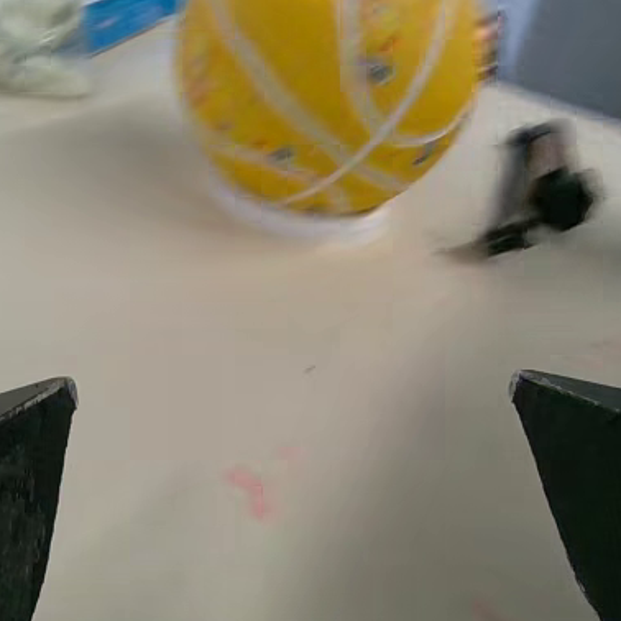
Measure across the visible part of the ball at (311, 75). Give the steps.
Physical span ≈ 15.0 cm
Edges: (178, 75), (477, 75)
Span in the image = 477 - 178 = 299 px
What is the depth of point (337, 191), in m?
0.341
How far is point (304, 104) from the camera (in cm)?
29.9
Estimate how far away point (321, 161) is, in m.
0.323
